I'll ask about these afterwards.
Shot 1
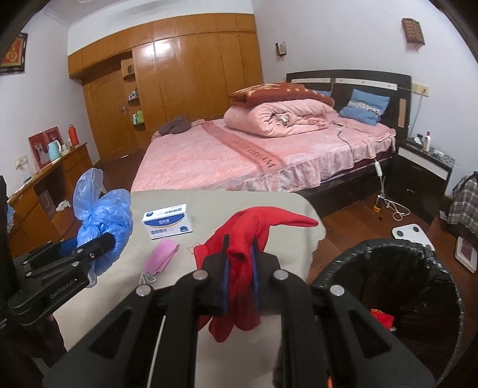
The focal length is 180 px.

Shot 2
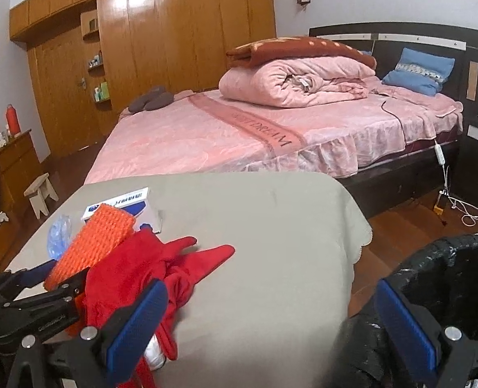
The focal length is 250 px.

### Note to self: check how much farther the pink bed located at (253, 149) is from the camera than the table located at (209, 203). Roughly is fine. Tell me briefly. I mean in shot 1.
Approximately 49 centimeters.

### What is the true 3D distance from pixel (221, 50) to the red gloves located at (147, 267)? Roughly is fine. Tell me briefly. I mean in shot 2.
Roughly 330 centimeters in a straight line.

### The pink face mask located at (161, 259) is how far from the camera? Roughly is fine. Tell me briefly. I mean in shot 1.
31 centimeters from the camera.

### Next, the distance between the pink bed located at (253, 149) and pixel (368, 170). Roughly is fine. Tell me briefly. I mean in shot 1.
Roughly 82 centimeters in a straight line.

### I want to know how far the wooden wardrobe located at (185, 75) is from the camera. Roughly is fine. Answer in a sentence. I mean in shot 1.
It's 252 centimeters away.

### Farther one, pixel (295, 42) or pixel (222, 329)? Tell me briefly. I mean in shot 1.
Looks like pixel (295, 42).

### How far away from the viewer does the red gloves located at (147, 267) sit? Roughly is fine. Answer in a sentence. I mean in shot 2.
The red gloves located at (147, 267) sit about 21 centimeters away.

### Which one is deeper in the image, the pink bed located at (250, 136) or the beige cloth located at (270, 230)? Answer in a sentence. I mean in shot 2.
My answer is the pink bed.

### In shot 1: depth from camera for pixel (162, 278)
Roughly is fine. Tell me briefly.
28 centimeters or so.

